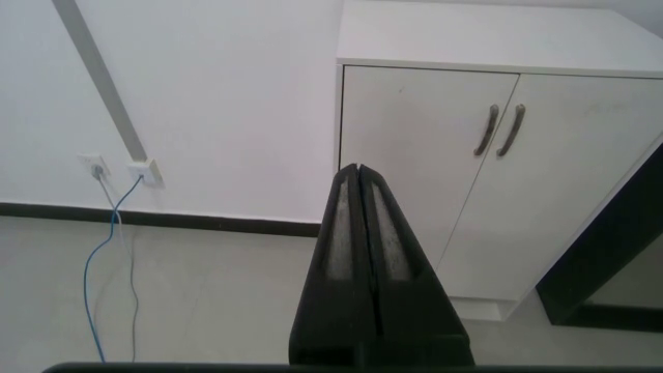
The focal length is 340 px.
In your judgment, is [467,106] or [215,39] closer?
[467,106]

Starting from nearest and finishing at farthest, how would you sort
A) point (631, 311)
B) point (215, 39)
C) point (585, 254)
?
point (215, 39) → point (585, 254) → point (631, 311)

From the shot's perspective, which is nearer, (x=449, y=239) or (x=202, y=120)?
(x=449, y=239)

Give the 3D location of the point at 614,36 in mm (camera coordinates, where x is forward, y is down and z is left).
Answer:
(599, -272, -501)

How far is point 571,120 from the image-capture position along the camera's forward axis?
21.90 inches

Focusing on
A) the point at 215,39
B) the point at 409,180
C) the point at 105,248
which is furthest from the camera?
the point at 105,248

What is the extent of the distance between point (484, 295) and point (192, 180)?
0.99 m

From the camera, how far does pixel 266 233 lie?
1307 mm

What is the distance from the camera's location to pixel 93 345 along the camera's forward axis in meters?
1.04

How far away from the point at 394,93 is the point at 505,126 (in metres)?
0.20

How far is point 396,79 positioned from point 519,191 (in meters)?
0.36

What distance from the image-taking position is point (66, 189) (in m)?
1.22

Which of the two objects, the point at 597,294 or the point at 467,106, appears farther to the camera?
the point at 597,294

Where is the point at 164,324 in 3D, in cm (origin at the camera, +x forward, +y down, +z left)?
(108.1, 42.6, 53.0)

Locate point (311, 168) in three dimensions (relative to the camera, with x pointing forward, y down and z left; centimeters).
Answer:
(107.5, -7.0, 6.1)

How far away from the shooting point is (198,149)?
1045mm

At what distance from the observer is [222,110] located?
94.1 cm

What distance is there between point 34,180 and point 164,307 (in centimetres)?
65.8

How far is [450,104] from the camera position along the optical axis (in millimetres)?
549

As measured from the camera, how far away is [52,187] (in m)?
1.22

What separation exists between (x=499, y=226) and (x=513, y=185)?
0.13 metres

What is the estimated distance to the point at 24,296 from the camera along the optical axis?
113.5 cm

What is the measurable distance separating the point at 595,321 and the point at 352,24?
1.21 metres
